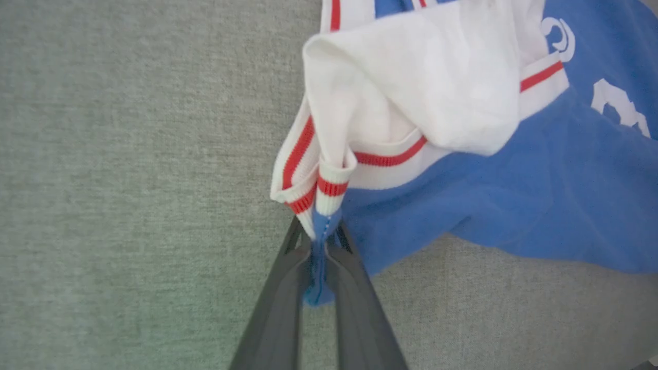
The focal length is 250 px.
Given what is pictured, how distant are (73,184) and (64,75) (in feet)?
0.132

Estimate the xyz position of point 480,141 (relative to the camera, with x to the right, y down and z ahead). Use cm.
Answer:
(6.2, -1.5, 10.1)

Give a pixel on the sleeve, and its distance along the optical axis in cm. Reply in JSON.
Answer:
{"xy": [411, 92], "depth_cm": 9.3}

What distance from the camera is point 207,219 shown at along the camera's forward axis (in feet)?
0.314

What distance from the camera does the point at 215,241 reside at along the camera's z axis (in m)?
0.096

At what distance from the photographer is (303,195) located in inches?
3.22

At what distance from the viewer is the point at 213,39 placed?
10.2 centimetres

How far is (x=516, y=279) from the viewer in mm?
139

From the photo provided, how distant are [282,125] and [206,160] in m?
0.032

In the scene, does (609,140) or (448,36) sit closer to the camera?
(448,36)

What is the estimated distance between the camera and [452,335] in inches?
5.03

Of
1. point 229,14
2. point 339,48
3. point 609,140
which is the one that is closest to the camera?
point 339,48

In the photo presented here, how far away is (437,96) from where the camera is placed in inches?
3.77

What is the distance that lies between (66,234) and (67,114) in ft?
0.140

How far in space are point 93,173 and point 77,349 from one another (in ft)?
0.210

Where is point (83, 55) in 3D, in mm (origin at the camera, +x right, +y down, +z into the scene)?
(-90, -45, 90)

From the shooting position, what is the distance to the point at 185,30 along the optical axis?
0.099 metres
